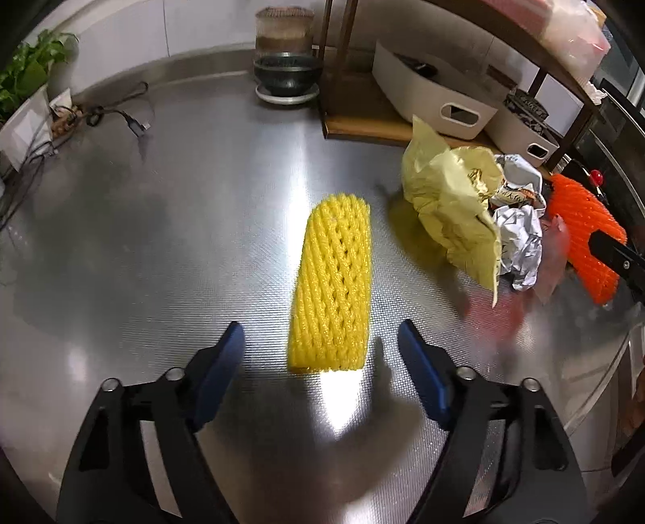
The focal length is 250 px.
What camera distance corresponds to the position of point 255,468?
0.308 feet

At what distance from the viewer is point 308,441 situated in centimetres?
10.6

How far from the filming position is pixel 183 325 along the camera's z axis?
127 mm

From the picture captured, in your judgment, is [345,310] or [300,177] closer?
[345,310]

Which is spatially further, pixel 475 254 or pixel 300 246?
pixel 300 246

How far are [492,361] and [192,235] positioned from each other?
0.762ft

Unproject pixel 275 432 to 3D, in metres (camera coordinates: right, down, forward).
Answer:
(-0.025, 0.091, 0.106)

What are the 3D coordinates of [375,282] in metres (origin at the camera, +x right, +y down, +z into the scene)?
(0.034, 0.014, 0.156)

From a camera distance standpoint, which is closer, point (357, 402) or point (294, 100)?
point (357, 402)

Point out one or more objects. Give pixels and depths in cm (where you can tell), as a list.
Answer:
- long yellow foam net sleeve (332, 283)
- crumpled pale yellow plastic bag (448, 201): 12.3 cm
- shiny textured metal tabletop (160, 263): 14.3 cm

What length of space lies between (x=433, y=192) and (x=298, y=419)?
5.98 inches

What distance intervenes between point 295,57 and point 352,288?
0.28 meters

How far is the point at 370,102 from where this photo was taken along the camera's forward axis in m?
0.27

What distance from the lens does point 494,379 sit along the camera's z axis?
0.13 meters

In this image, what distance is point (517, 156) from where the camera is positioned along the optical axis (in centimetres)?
18.2

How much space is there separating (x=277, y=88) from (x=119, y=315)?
0.876 feet

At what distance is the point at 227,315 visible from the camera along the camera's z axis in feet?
0.44

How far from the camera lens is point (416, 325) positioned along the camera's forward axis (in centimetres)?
14.5
